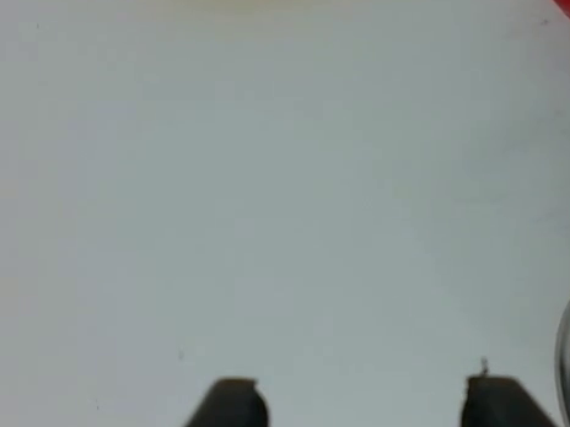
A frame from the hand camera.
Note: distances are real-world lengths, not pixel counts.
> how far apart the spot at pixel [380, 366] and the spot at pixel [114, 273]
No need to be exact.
11 cm
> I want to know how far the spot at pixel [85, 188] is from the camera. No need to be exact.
45 cm
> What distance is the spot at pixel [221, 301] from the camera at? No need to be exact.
42 cm
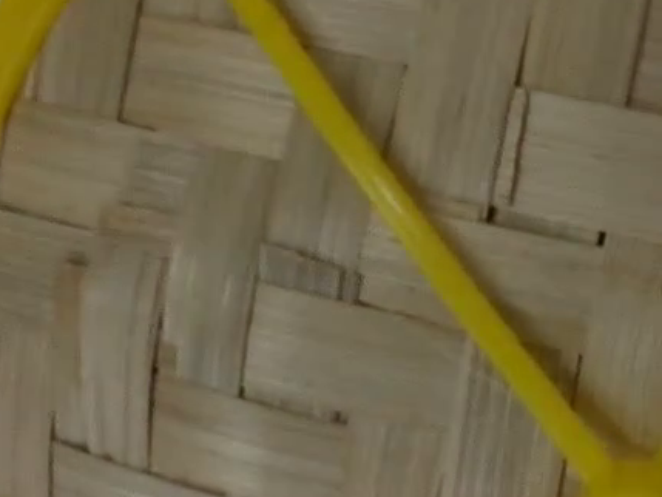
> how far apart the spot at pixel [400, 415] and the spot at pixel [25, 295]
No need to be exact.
6 cm
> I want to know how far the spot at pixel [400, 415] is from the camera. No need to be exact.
18 cm
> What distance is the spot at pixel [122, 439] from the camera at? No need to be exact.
20 cm
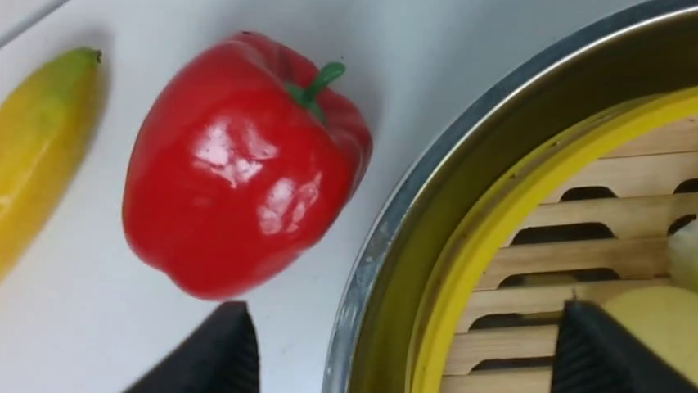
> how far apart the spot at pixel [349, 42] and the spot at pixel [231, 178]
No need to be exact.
9 cm
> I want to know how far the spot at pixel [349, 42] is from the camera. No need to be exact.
30 cm
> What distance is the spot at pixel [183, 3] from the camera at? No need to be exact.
30 cm
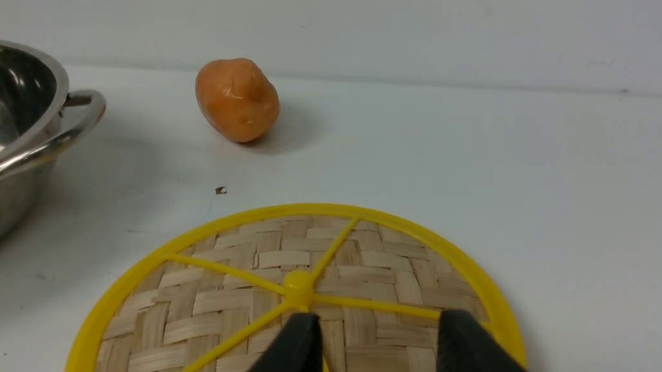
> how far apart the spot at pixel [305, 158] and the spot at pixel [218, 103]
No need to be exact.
8 cm
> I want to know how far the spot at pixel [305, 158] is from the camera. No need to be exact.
47 cm
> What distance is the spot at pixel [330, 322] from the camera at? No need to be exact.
28 cm
